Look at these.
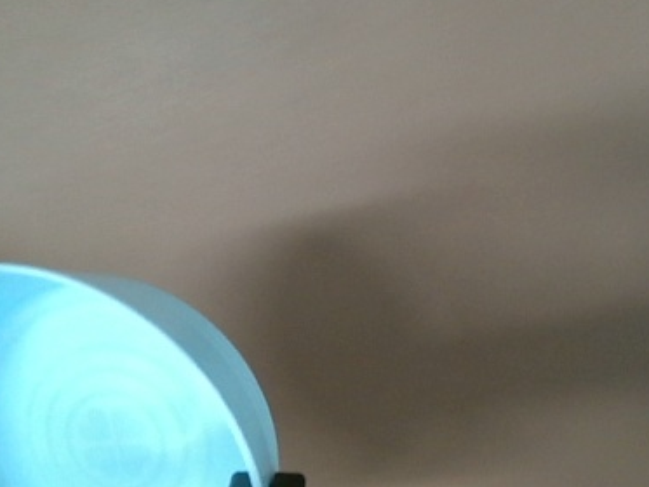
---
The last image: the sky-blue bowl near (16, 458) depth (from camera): 18.8 centimetres
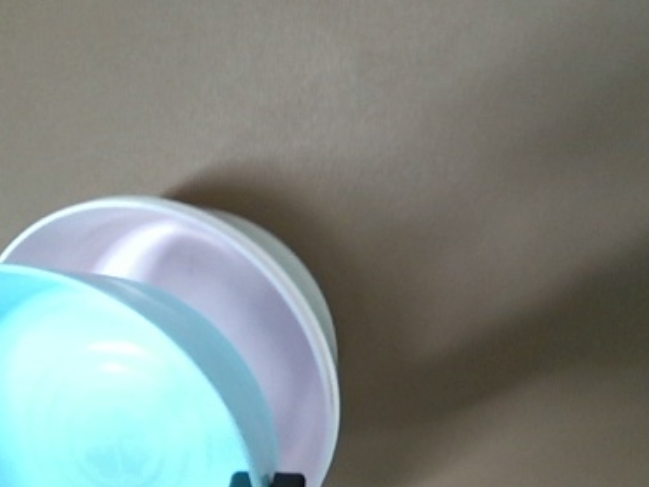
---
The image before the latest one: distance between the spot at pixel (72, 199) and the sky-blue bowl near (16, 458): 13.4 centimetres
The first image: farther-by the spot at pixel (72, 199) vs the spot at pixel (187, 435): 10.8 centimetres
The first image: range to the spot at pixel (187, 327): 15.3 centimetres
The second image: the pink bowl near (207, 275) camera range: 22.8 centimetres
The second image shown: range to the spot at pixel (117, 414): 18.3 centimetres
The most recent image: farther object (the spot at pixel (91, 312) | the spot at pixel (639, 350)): the spot at pixel (639, 350)
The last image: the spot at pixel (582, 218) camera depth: 20.6 centimetres
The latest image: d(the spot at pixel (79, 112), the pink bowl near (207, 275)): 7.8 centimetres
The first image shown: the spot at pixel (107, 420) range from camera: 18.6 centimetres
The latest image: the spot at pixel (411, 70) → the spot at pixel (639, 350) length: 11.2 centimetres
